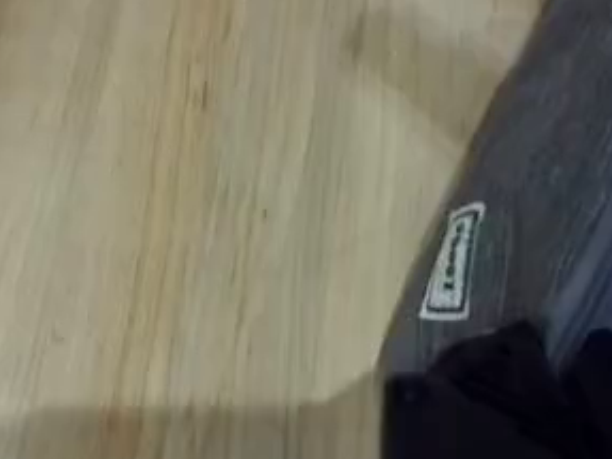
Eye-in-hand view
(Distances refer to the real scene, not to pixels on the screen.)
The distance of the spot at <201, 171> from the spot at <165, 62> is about four centimetres.
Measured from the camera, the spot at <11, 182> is twenty-eight centimetres away.
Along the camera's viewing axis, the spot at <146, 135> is twenty-nine centimetres out.
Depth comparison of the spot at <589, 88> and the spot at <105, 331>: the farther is the spot at <105, 331>.
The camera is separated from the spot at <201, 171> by twenty-nine centimetres.
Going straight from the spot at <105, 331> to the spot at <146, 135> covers seven centimetres.
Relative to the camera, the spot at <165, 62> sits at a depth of thirty centimetres.
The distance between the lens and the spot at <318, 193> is twenty-nine centimetres.
